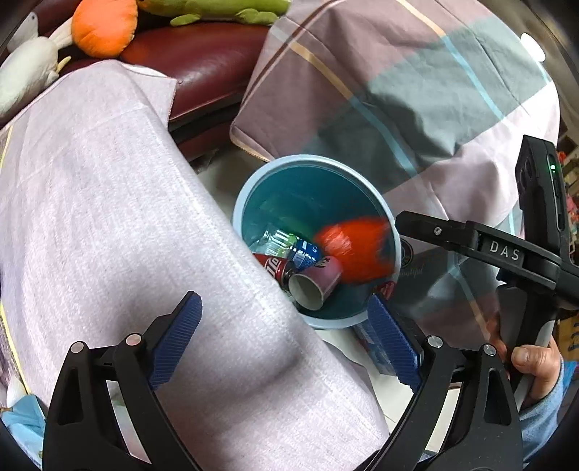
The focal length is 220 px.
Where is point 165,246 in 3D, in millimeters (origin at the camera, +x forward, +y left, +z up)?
(150, 88, -8)

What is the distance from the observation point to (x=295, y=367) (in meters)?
0.143

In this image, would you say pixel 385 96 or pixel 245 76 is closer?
pixel 385 96

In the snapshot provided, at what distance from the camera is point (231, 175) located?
2.562 feet

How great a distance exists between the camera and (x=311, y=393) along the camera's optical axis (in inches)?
5.43

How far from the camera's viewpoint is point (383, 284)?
272mm

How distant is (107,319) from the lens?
0.380 ft

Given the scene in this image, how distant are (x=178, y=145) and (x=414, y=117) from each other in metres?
0.539

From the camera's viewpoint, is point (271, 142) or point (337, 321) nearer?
point (337, 321)

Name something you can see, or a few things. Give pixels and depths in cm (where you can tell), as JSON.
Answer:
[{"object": "blue label", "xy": [307, 254], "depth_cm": 42.1}, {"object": "bin", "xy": [246, 203], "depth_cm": 25.9}, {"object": "cardboard tube", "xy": [315, 286], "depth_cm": 35.7}, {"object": "red can", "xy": [270, 266]}]

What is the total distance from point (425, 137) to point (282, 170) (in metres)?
0.214

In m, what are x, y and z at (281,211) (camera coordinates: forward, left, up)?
(0.417, 0.003, 0.045)

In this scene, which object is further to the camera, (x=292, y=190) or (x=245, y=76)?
(x=245, y=76)

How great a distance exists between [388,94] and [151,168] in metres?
0.305

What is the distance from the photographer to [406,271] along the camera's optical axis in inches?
15.03

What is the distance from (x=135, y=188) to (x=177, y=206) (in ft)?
0.150

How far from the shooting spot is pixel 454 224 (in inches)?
4.57

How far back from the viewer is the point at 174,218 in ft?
0.523
